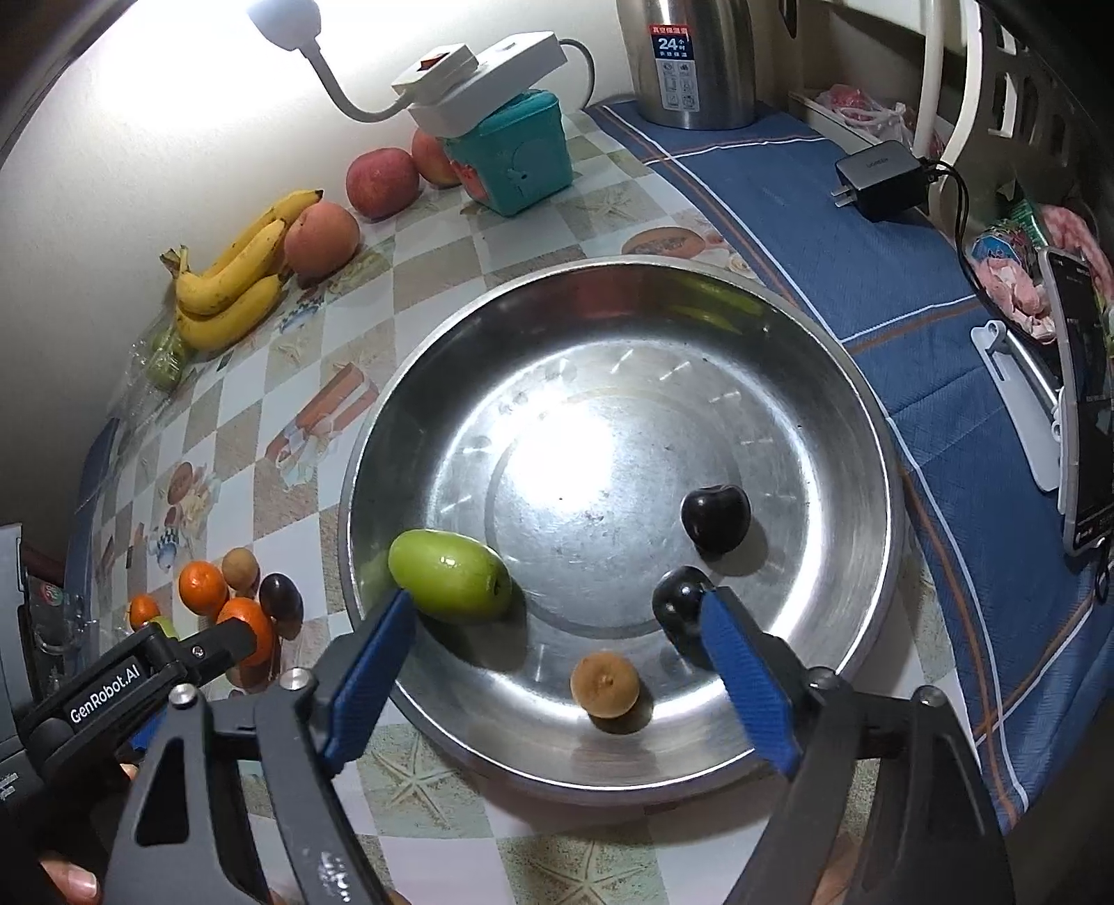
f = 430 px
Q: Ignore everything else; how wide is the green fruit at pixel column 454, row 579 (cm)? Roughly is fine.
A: 3 centimetres
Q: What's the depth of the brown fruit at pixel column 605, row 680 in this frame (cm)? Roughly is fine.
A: 14 centimetres
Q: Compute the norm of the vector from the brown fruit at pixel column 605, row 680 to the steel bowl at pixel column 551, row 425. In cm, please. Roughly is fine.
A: 12 centimetres
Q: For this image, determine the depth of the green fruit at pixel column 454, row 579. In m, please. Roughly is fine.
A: 0.15 metres
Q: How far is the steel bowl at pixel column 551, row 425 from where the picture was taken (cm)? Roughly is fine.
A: 20 centimetres
